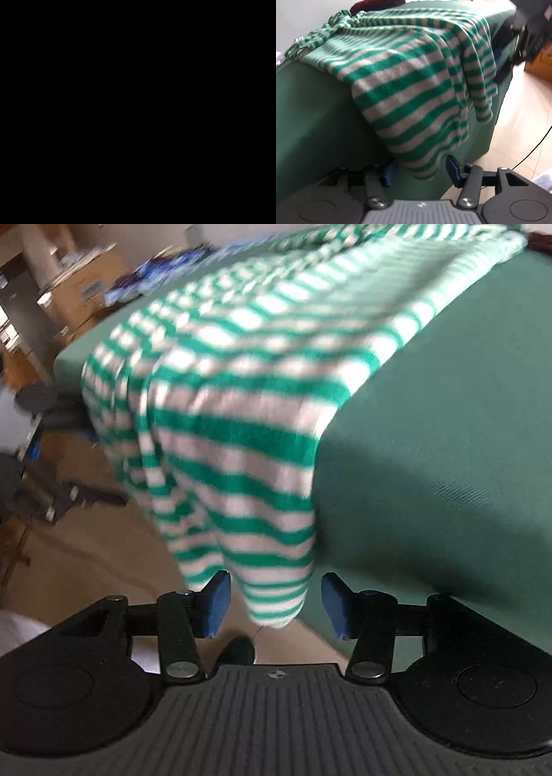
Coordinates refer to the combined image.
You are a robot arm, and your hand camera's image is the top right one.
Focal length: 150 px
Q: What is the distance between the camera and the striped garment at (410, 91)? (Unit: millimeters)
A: 115 millimeters
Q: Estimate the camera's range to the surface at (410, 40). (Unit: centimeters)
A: 12.8 centimeters
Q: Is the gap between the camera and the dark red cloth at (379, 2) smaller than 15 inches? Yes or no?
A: No
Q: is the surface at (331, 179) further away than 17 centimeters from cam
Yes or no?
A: No
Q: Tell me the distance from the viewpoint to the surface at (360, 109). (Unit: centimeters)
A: 10.1 centimeters
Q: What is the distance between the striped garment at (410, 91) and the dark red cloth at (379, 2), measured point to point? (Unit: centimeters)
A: 62.4 centimeters
